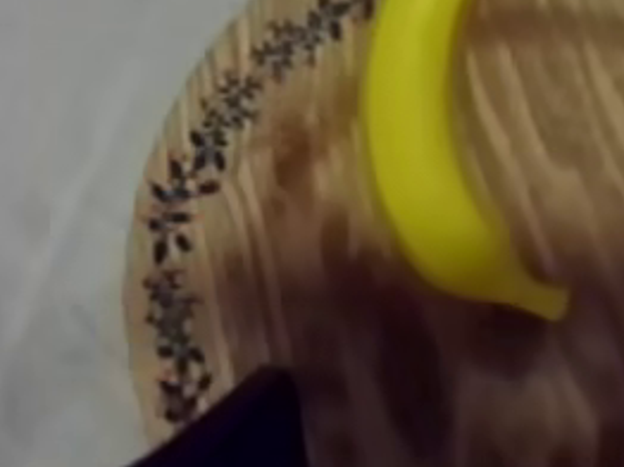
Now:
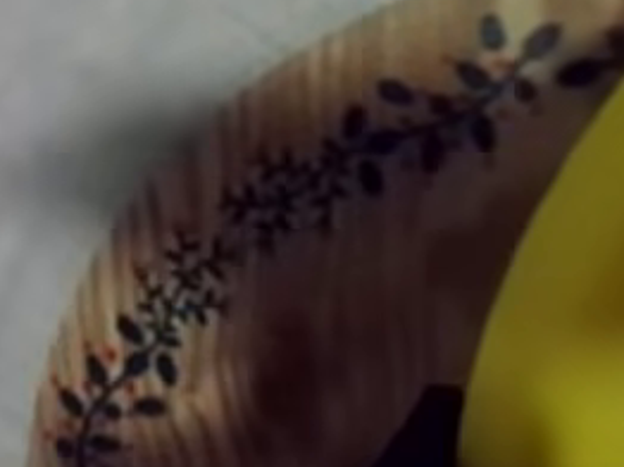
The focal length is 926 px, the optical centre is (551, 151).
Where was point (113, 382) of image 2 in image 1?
[186, 175]
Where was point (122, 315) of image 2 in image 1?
[193, 130]
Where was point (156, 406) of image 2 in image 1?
[212, 186]
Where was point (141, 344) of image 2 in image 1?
[204, 147]
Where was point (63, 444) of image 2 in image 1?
[153, 223]
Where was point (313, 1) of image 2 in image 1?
out of view
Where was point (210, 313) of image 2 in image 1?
[246, 121]
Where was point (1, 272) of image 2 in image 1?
[115, 130]
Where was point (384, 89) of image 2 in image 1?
out of view
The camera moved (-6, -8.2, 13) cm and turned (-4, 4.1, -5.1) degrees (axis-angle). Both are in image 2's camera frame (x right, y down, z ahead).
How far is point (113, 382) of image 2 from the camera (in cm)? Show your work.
Same point in image 1: (186, 175)
Lens distortion: too large to triangulate
Estimated depth ≈ 19.9 cm
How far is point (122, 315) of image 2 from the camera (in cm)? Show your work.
Same point in image 1: (193, 130)
Lens distortion: too large to triangulate
Estimated depth ≈ 19.8 cm
